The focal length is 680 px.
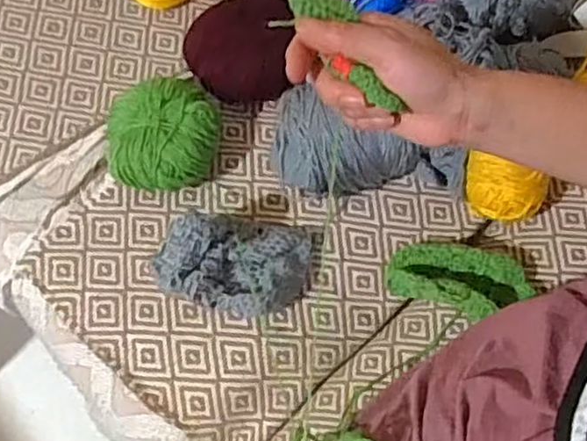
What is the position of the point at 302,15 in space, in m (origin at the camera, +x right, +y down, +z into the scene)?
(0.006, -0.117, 0.393)

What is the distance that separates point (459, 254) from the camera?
0.543 m

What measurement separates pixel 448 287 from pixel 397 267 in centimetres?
5.6

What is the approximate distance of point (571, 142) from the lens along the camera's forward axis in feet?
1.294

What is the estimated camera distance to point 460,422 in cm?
42.4

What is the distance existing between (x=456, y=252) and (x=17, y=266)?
13.86 inches

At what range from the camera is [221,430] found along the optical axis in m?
0.540

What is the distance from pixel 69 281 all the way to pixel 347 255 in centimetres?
22.1

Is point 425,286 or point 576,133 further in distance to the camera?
point 425,286

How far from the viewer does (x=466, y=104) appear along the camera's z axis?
15.18 inches

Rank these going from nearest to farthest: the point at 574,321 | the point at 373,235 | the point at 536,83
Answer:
1. the point at 536,83
2. the point at 574,321
3. the point at 373,235

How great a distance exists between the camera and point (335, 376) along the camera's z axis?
1.813 feet

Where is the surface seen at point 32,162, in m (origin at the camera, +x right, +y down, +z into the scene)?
(-0.217, -0.049, 0.621)

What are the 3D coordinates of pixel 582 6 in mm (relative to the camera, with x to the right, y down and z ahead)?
(272, -203, 613)

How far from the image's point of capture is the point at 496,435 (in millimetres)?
407

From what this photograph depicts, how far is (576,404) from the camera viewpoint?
37.9 cm

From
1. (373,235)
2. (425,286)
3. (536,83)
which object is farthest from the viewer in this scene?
(373,235)

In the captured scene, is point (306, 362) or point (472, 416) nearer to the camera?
point (472, 416)

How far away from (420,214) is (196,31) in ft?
0.840

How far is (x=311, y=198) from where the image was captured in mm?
588

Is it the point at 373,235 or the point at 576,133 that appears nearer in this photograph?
the point at 576,133

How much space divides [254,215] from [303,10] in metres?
0.228

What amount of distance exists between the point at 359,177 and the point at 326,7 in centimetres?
18.3
